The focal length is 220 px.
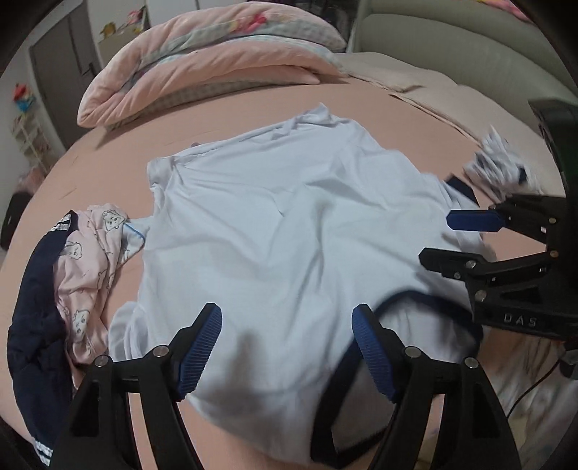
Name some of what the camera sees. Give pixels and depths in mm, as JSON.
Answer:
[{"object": "pink bedsheet", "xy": [415, 119], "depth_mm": 408}]

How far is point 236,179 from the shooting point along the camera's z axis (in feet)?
0.931

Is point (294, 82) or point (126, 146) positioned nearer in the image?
point (126, 146)

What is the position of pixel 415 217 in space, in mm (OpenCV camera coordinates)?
(135, -30, 199)

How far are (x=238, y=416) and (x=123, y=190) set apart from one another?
0.404 m

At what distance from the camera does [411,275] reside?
0.167 meters

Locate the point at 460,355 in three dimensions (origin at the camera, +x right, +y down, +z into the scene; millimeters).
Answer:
(145, 91, 123)

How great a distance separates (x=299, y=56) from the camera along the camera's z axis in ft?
1.594

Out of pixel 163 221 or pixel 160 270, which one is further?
pixel 163 221

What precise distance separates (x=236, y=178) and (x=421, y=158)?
303 millimetres

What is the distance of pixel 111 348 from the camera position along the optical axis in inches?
4.86

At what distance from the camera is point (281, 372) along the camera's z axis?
0.429 feet

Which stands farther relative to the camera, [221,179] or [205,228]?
[221,179]

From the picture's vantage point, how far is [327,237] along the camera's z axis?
205mm

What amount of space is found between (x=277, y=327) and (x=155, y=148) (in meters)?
0.472

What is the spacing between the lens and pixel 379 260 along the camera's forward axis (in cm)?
18.2

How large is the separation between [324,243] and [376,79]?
2.595 ft

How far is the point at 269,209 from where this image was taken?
9.55 inches
